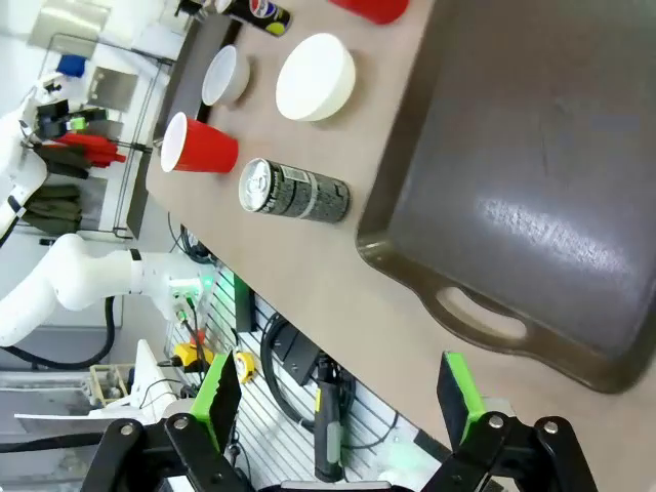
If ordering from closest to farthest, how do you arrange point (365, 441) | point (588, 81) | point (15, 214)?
point (588, 81) < point (365, 441) < point (15, 214)

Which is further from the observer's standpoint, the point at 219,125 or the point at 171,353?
the point at 171,353

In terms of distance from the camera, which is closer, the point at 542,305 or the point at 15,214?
the point at 542,305

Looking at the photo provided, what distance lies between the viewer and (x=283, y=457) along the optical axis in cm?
69.5

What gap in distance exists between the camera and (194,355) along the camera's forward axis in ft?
2.798

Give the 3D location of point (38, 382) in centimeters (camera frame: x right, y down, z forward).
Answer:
(-289.4, 126.2, 267.8)

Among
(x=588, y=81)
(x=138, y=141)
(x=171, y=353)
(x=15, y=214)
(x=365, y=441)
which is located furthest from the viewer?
(x=138, y=141)

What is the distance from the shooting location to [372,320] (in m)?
0.377

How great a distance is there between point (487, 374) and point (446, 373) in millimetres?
187

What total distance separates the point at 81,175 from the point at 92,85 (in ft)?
2.912

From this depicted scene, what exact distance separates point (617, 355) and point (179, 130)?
0.602 meters

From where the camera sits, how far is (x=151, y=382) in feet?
3.394

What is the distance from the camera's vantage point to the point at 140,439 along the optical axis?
0.090 metres

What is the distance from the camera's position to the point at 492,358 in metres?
0.284

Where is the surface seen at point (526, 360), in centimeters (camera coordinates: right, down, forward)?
(15.5, 8.5, 26.4)

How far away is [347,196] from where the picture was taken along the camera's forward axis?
0.407m

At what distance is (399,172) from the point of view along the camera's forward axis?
0.354 meters

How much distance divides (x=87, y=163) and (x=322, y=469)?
359.0cm

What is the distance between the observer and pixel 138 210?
3598 mm

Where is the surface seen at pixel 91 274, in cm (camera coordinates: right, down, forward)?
(-56.1, 4.6, 74.0)

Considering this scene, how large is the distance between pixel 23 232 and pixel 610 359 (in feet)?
13.592

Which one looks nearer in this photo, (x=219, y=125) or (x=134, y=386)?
(x=219, y=125)

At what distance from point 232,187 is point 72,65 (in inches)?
131.28
